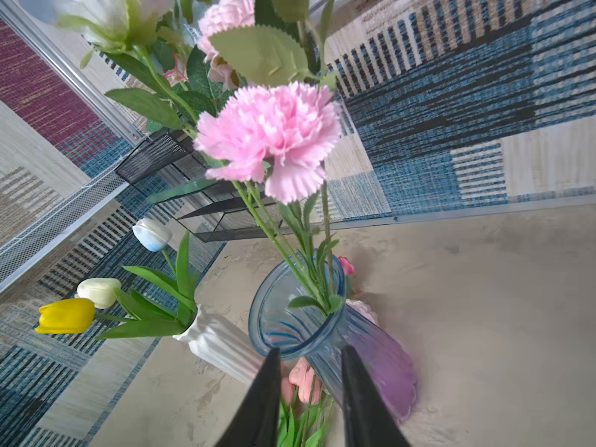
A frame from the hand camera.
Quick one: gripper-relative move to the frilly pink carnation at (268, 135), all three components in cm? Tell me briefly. 2.0 cm to the left, 7.0 cm up and 4.9 cm forward in the gripper frame.
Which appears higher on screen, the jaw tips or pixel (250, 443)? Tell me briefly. The jaw tips are higher in the photo.
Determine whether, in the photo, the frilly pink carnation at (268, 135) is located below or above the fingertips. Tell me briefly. The frilly pink carnation at (268, 135) appears above the fingertips in the photo.
